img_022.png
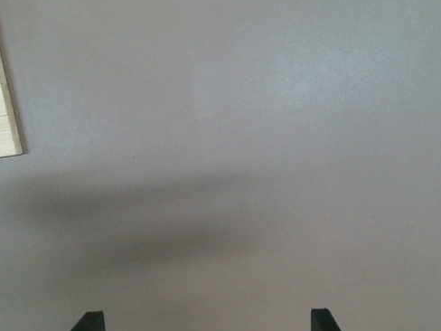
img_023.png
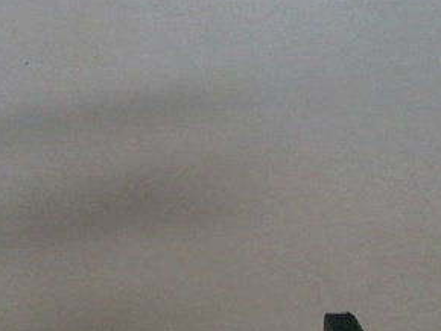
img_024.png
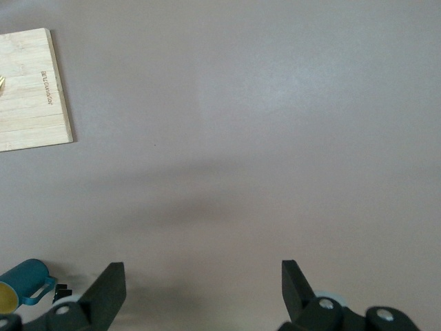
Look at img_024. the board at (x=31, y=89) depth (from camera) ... 56.4 centimeters
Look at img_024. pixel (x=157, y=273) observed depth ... 63.8 centimeters
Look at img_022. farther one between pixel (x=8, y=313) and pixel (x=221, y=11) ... pixel (x=8, y=313)
